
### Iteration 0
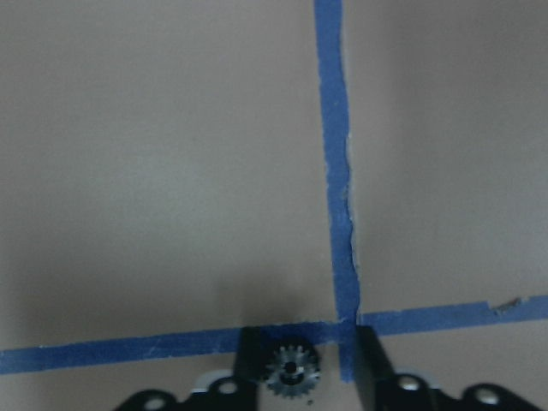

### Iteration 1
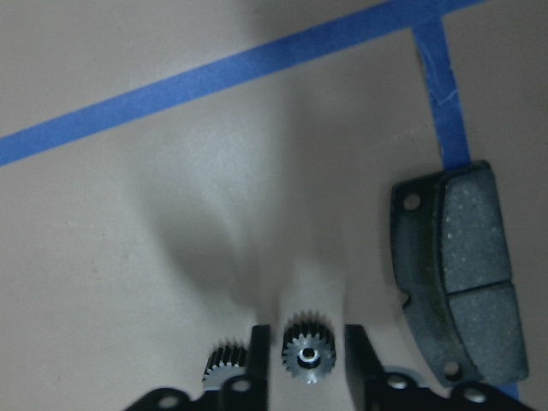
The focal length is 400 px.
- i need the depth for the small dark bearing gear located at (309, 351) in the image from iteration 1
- 6.2 inches
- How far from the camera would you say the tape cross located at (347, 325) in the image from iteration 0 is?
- 6.2 inches
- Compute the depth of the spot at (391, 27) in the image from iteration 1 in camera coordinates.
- 5.3 inches
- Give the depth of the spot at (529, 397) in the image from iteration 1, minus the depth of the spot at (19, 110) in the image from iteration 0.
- 1.0 inches
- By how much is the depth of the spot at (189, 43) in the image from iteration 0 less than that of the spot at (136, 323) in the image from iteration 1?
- 1.1 inches
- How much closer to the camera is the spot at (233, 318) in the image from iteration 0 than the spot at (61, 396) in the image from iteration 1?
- 0.9 inches
